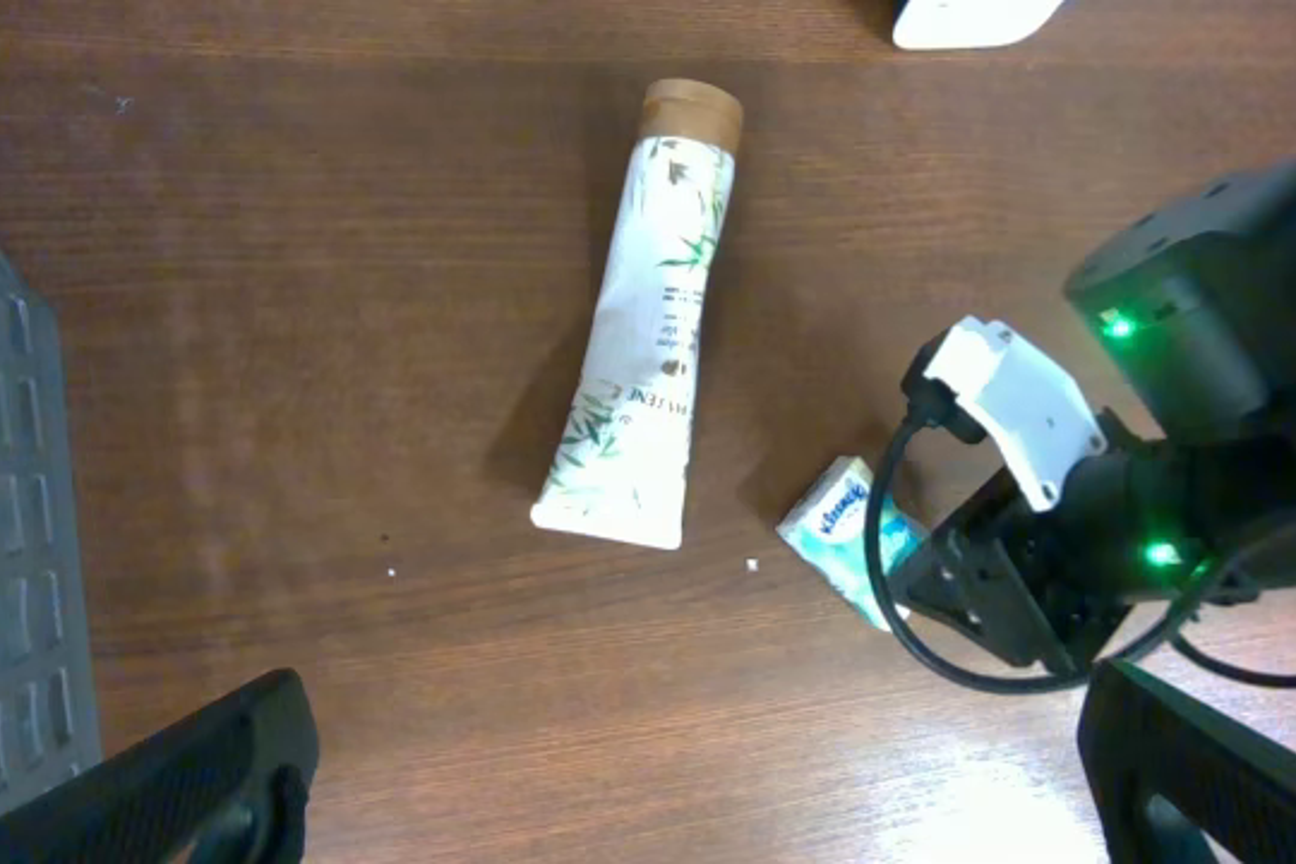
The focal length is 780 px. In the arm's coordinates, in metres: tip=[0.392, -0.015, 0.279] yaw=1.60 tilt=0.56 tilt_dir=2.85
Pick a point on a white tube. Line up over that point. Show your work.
White tube: pixel (613, 495)
Going straight down, the gripper lands at: (583, 546)
Gap right in the picture ≈ 0.012 m
Gap up in the picture ≈ 0.025 m
Picture right, in the arm's axes = (cos(yaw), sin(yaw)) = (cos(1.60), sin(1.60)) = (-0.029, 1.000)
Picture up, in the arm's axes = (-sin(yaw), cos(yaw)) = (-1.000, -0.029)
Move = gap right × picture right + gap up × picture up = 0.012 × (-0.029, 1.000) + 0.025 × (-1.000, -0.029) = (-0.025, 0.011) m
New position = tip + move = (0.392, -0.015) + (-0.025, 0.011) = (0.367, -0.004) m
Length of the move = √((-0.025)² + 0.011²) = 0.027 m
Lined up to begin with (within 0.02 m)? 0.027 ≥ 0.02, so no
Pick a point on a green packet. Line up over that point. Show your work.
Green packet: pixel (822, 529)
Going straight down, the gripper lands at: (583, 546)
Gap right in the picture ≈ 0.111 m
Gap up in the picture ≈ 0.010 m
Picture right, in the arm's axes = (cos(yaw), sin(yaw)) = (cos(1.60), sin(1.60)) = (-0.029, 1.000)
Picture up, in the arm's axes = (-sin(yaw), cos(yaw)) = (-1.000, -0.029)
Move = gap right × picture right + gap up × picture up = 0.111 × (-0.029, 1.000) + 0.010 × (-1.000, -0.029) = (-0.013, 0.111) m
New position = tip + move = (0.392, -0.015) + (-0.013, 0.111) = (0.379, 0.096) m
Length of the move = √((-0.013)² + 0.111²) = 0.112 m
Lined up to begin with (within 0.02 m)? 0.112 ≥ 0.02, so no
